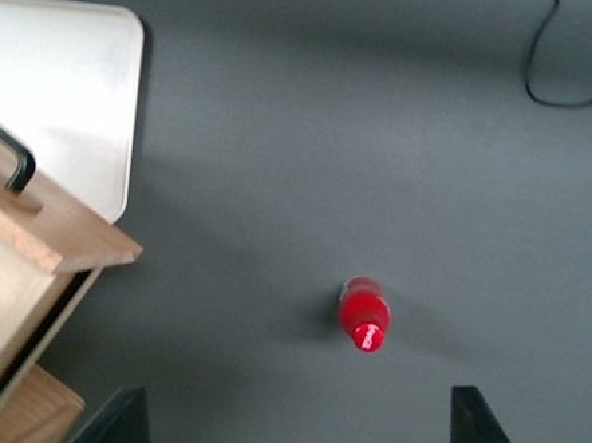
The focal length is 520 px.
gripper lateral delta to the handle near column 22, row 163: Left by 21.6 cm
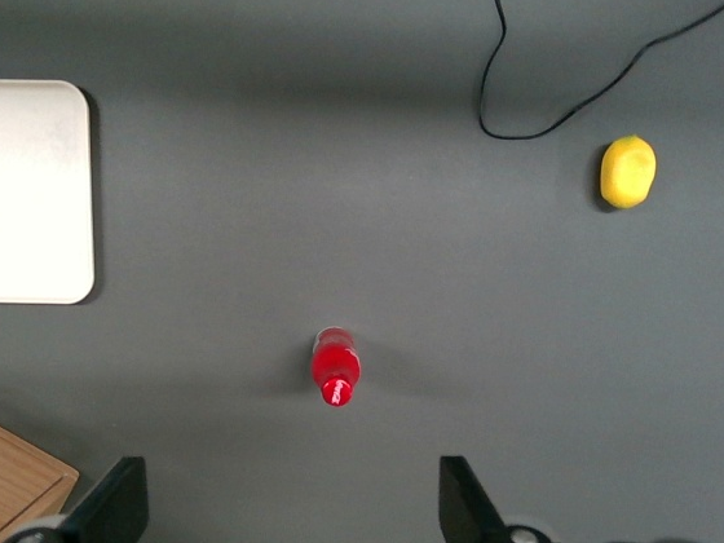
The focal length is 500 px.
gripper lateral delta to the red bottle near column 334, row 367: Right by 2.2 cm
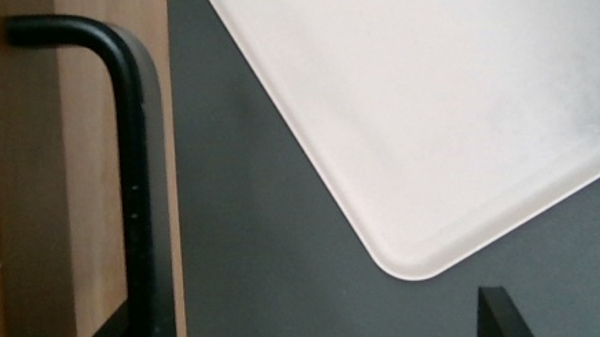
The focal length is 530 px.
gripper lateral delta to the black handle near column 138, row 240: Left by 3.9 cm
